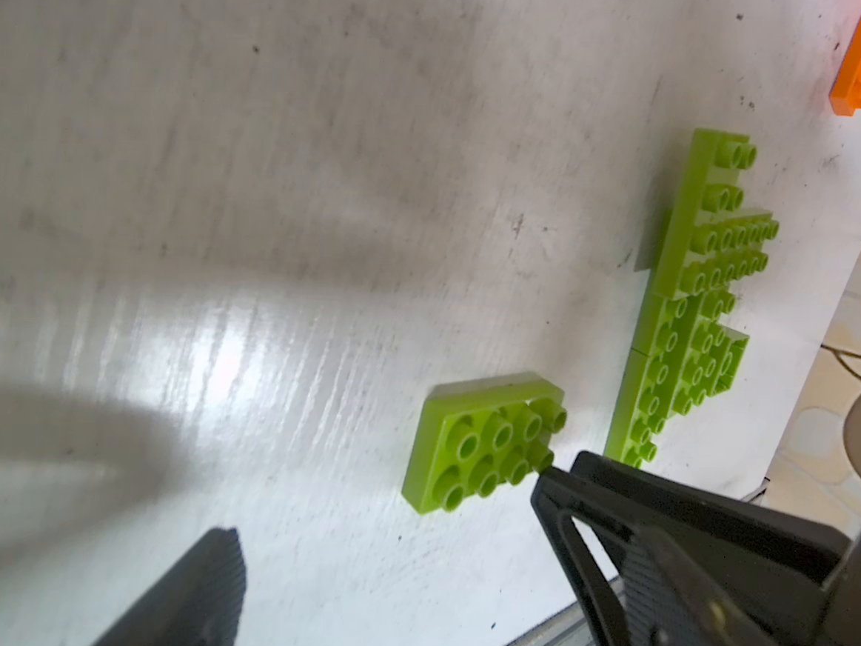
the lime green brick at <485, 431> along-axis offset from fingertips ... 5.8 cm.
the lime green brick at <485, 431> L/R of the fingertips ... Right.
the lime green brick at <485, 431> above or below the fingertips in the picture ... Above.
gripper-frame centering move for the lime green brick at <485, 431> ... 1.6 cm right / 2.6 cm down.
